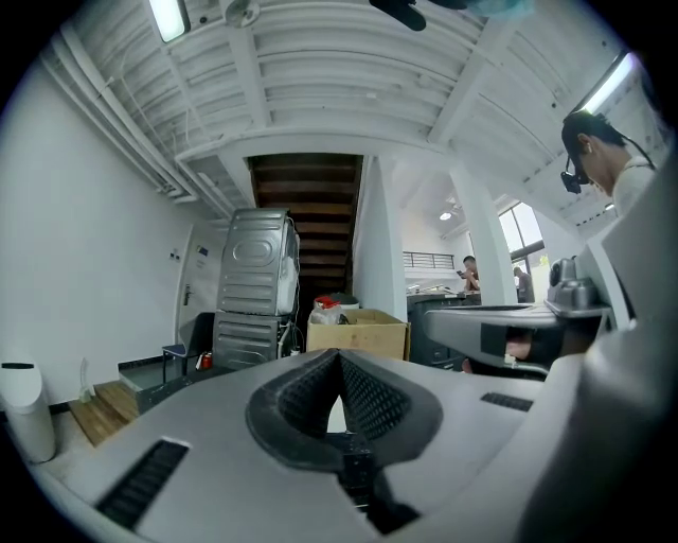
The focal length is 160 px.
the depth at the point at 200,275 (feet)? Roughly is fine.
8
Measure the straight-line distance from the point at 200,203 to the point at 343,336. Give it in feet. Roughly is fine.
10
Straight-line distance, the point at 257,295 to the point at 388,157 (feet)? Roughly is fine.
6
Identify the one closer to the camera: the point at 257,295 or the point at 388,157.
point at 257,295
